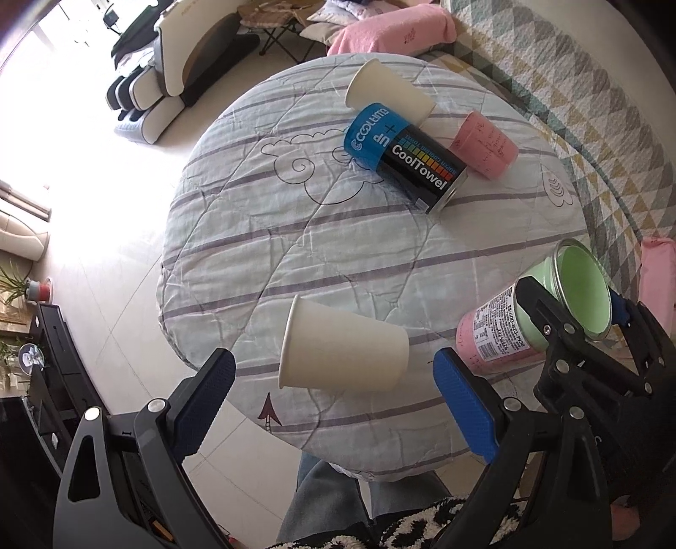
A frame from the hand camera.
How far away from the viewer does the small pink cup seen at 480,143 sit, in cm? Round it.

About 21 centimetres.

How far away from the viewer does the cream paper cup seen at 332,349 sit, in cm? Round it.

About 16 centimetres.

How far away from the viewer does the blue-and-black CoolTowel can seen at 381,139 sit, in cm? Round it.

About 20 centimetres.

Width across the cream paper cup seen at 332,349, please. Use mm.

About 57 millimetres.

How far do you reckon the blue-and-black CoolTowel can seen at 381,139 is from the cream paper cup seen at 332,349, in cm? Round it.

About 18 centimetres.

